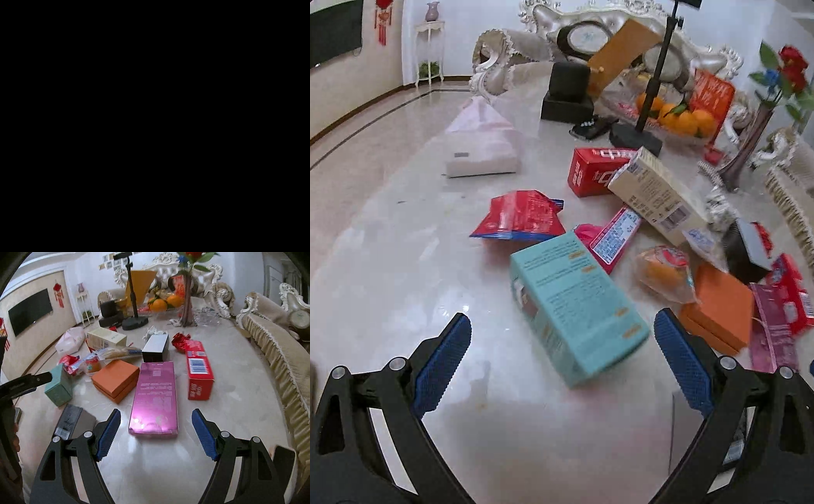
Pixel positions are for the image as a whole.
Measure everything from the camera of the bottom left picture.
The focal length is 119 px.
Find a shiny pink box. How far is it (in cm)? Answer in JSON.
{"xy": [155, 401], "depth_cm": 14.6}
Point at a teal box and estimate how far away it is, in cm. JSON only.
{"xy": [59, 386], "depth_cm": 16.4}
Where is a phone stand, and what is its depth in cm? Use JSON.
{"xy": [134, 300], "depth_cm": 39.2}
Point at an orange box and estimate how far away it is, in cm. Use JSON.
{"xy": [115, 381], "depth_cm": 18.1}
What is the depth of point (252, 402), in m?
0.153
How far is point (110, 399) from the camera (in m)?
0.190
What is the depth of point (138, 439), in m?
0.139
